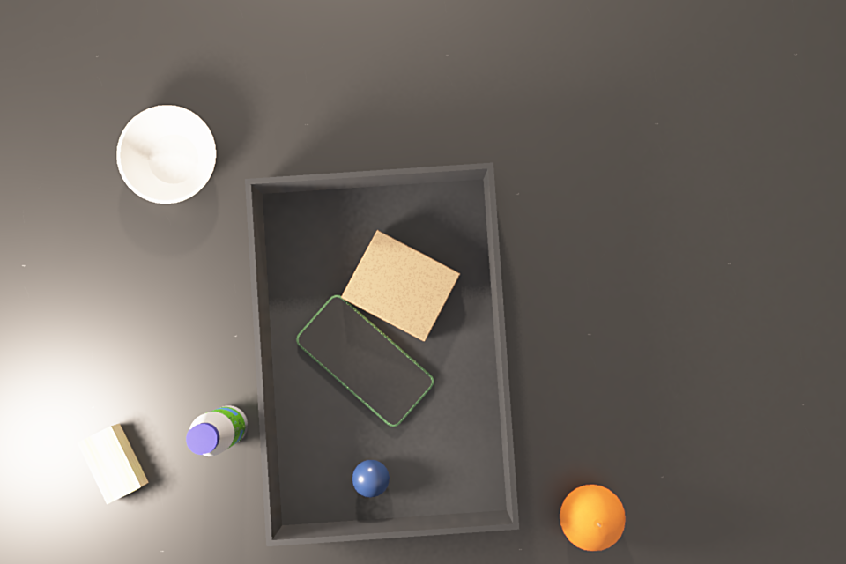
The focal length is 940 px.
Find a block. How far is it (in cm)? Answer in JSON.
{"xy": [113, 463], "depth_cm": 101.4}
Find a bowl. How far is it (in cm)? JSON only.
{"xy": [166, 154], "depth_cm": 105.6}
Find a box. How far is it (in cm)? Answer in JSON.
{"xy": [400, 285], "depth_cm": 102.0}
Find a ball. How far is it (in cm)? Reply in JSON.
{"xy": [370, 478], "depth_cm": 100.2}
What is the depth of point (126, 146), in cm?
103.5
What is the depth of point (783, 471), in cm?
104.6
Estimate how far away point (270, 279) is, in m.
1.05
